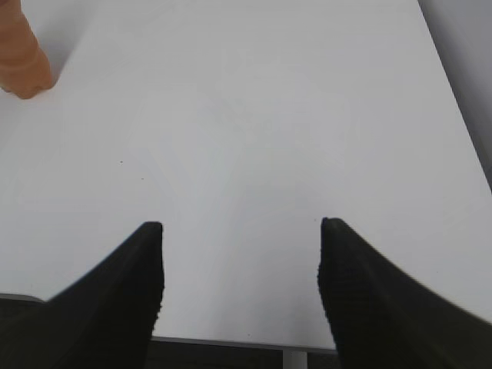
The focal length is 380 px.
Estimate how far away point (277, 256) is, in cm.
34.4
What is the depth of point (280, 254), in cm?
34.5
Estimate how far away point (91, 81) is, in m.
0.47
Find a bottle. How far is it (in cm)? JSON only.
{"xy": [26, 76], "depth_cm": 42.8}
